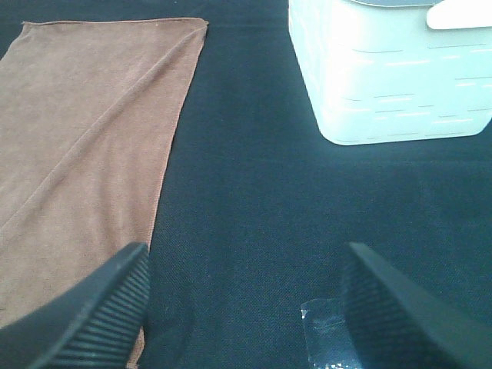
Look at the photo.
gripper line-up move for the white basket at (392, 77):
14.7 centimetres right, then 2.4 centimetres up.
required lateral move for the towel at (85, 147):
Left.
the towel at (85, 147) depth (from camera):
49.1 centimetres.
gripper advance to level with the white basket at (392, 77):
27.7 centimetres.
